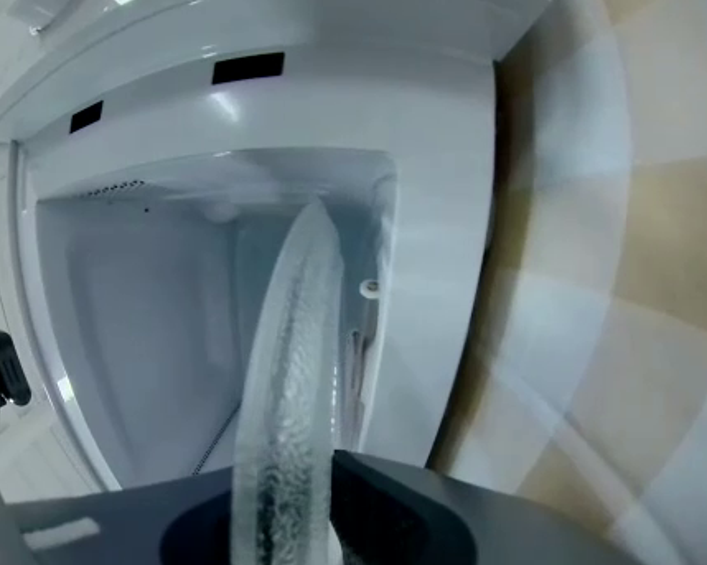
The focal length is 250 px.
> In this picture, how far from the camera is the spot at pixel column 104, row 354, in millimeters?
I'd say 128 mm.
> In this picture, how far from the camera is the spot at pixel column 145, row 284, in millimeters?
I'd say 171 mm.
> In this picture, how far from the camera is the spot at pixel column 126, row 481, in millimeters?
I'd say 112 mm.
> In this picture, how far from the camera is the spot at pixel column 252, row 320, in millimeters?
I'd say 344 mm.
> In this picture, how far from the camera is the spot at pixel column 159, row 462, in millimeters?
I'd say 157 mm.
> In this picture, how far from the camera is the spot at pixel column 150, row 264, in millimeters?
I'd say 177 mm.
